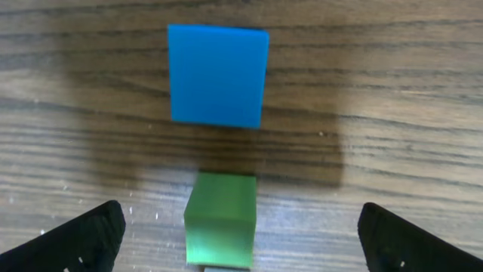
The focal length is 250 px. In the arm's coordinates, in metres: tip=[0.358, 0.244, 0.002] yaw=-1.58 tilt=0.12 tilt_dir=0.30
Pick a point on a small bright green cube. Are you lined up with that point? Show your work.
Small bright green cube: pixel (221, 221)
Where the gripper would land: (241, 214)
Offset right in the image: about -0.007 m
Offset up in the image: about 0.004 m
Image right, in the arm's axes = (cos(yaw), sin(yaw)) = (cos(-1.58), sin(-1.58)) = (-0.009, -1.000)
Image up, in the arm's axes = (-sin(yaw), cos(yaw)) = (1.000, -0.009)
Move = offset right * image right + offset up * image up = -0.007 * (-0.009, -1.000) + 0.004 * (1.000, -0.009) = (0.004, 0.007) m
Goal = tip + move = (0.358, 0.244) + (0.004, 0.007) = (0.362, 0.251) m
Distance to move = sqrt(0.004^2 + 0.007^2) = 0.008 m
Lined up (within 0.02 m)? 0.008 < 0.02, so yes
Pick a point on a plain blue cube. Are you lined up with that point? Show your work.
Plain blue cube: pixel (219, 75)
Where the gripper would land: (241, 214)
Offset right in the image: about -0.007 m
Offset up in the image: about 0.056 m
Image right, in the arm's axes = (cos(yaw), sin(yaw)) = (cos(-1.58), sin(-1.58)) = (-0.009, -1.000)
Image up, in the arm's axes = (-sin(yaw), cos(yaw)) = (1.000, -0.009)
Move = offset right * image right + offset up * image up = -0.007 * (-0.009, -1.000) + 0.056 * (1.000, -0.009) = (0.056, 0.006) m
Goal = tip + move = (0.358, 0.244) + (0.056, 0.006) = (0.414, 0.250) m
Distance to move = sqrt(0.056^2 + 0.006^2) = 0.056 m
Lined up (within 0.02 m)? 0.056 >= 0.02, so no
